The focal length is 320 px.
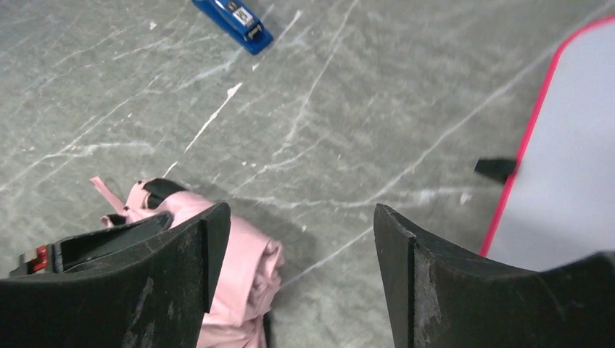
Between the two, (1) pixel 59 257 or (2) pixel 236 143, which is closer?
(1) pixel 59 257

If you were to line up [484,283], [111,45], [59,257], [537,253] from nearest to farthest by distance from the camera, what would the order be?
[484,283], [537,253], [59,257], [111,45]

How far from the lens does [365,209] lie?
0.281m

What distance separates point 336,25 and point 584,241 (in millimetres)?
300

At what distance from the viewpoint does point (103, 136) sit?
1.244ft

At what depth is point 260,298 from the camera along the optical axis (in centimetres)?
23.8

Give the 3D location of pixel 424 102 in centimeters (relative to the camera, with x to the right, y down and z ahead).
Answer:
(10.7, -6.7, 30.0)

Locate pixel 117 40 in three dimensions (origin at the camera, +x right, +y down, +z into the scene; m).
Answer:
(-0.271, -0.181, 0.430)

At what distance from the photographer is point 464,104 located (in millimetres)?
291

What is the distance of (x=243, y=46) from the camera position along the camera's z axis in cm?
37.1

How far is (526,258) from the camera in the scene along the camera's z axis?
20.0 centimetres

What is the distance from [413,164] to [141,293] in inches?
9.83

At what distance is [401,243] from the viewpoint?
10.1 cm

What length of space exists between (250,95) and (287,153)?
8.6 centimetres

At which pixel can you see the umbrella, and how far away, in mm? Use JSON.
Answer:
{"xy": [232, 290], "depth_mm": 229}

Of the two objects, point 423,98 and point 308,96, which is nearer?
point 423,98

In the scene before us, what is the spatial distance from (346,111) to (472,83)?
0.121 meters

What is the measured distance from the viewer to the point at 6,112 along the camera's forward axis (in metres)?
0.434
